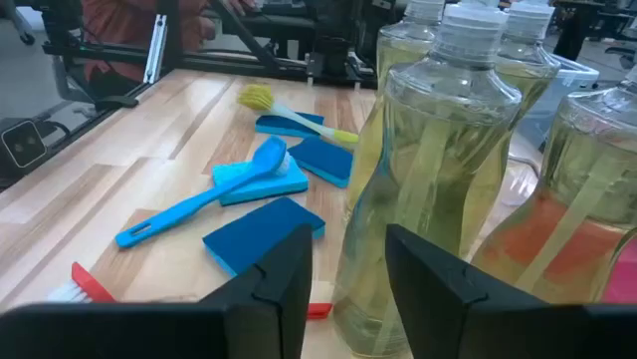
Input: To separate the blue brush at <271, 159> from the gripper, is it good advice to move the blue brush at <271, 159> toward the camera image's right?
Output: no
Input: In the unaltered camera image, is the blue sponge at <242, 240> to the left or right of the gripper?
Output: left
